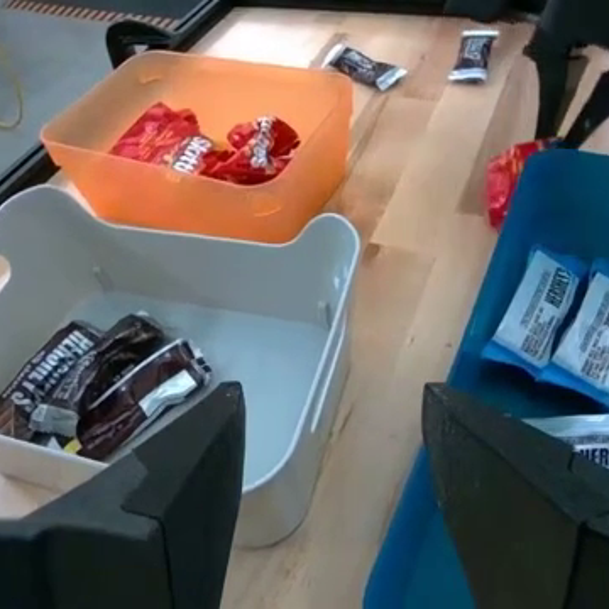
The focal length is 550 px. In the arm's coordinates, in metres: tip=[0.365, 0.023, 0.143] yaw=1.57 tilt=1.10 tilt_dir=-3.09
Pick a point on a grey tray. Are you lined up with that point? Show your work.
Grey tray: at (266, 366)
Going straight down, the gripper lands at: (350, 607)
Offset right in the image ≈ -0.035 m
Offset up in the image ≈ 0.118 m
Image right, in the arm's axes = (cos(yaw), sin(yaw)) = (cos(1.57), sin(1.57)) = (0.001, 1.000)
Image up, in the arm's axes = (-sin(yaw), cos(yaw)) = (-1.000, 0.001)
Move = offset right · image right + offset up · image up = -0.035 · (0.001, 1.000) + 0.118 · (-1.000, 0.001) = (-0.118, -0.035) m
Goal = tip + move = (0.365, 0.023) + (-0.118, -0.035) = (0.247, -0.012) m
Length of the move = √((-0.118)² + (-0.035)²) = 0.123 m
Lined up (within 0.02 m)? 0.123 ≥ 0.02, so no
